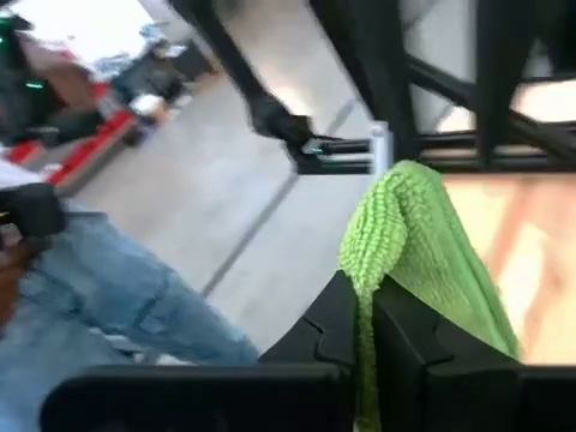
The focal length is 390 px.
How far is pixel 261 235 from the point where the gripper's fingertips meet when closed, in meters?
2.279

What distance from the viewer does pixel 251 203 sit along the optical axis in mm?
2728

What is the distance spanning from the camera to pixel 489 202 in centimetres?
47.8

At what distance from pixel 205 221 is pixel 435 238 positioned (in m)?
2.913

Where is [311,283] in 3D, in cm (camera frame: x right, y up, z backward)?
(11.4, -32.2, -183.5)

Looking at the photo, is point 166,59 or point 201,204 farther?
point 166,59

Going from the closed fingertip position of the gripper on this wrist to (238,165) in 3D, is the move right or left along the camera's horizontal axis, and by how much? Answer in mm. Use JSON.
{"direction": "left", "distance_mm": 433}

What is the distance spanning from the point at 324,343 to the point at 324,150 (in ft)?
2.354

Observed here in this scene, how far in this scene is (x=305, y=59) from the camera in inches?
165.62

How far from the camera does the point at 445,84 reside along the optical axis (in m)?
0.447

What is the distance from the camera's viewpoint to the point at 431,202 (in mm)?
101

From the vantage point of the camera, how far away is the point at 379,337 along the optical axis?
81 mm

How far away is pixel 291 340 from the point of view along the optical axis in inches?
2.58

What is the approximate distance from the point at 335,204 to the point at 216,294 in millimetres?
843

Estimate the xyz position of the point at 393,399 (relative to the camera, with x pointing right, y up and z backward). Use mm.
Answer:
(20, -35, -73)

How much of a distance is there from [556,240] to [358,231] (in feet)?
1.305

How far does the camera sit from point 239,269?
2.275m

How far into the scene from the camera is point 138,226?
143.23 inches

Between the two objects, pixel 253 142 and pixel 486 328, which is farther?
pixel 253 142

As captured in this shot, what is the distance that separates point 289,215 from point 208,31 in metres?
1.726

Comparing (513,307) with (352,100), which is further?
(352,100)

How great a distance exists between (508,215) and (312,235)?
5.418 ft

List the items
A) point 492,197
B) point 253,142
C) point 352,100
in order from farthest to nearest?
1. point 253,142
2. point 352,100
3. point 492,197

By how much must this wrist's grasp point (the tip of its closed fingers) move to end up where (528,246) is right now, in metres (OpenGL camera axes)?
(0.247, -0.014, -0.298)

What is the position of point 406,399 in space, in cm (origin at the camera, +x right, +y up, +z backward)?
(2.0, -3.1, -6.5)

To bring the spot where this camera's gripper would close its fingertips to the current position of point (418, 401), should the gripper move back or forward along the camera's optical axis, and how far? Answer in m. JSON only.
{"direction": "back", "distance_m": 0.048}

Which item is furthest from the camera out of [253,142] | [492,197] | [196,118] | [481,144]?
[196,118]
